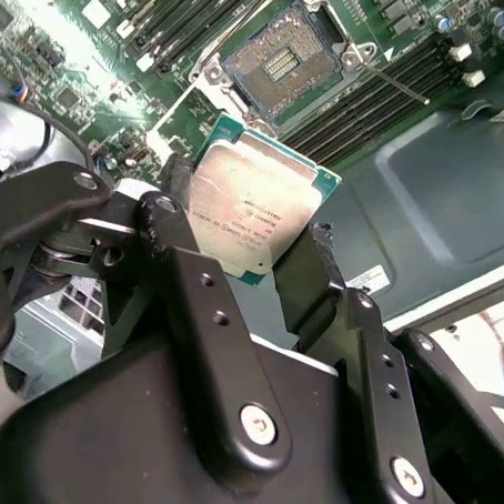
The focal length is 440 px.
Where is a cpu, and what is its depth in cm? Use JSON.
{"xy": [253, 204], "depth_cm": 14.5}
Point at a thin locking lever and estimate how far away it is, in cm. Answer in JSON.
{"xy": [393, 82], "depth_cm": 28.1}
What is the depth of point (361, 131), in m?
0.299
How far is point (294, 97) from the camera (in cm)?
28.7
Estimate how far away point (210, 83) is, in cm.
27.7
